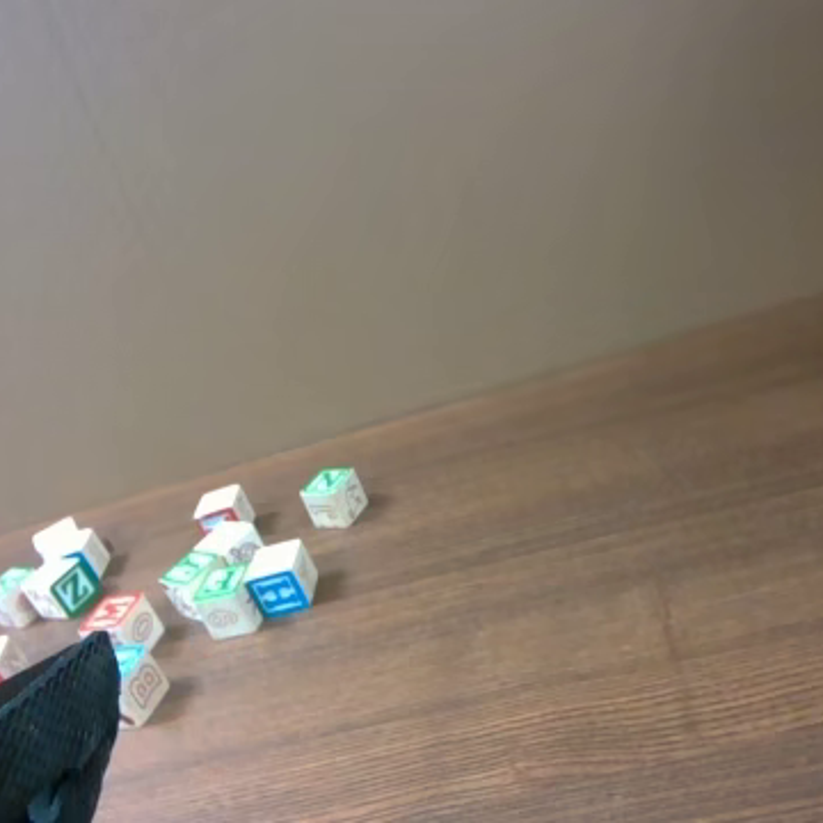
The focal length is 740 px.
Relative to the jaws, the side-to-side position of the horse cube located at x=332, y=494 is 10 centimeters left.
To bring the tool in line with the pale cube located at x=145, y=682, nudge it left.
In gripper coordinates, the vertical delta from the gripper's pointing axis to the pale cube located at x=145, y=682 is 22 centimeters down.
Ignoring sideways offset, the pale cube located at x=145, y=682 is ahead of the fingertips along the approach axis by 22 centimeters.
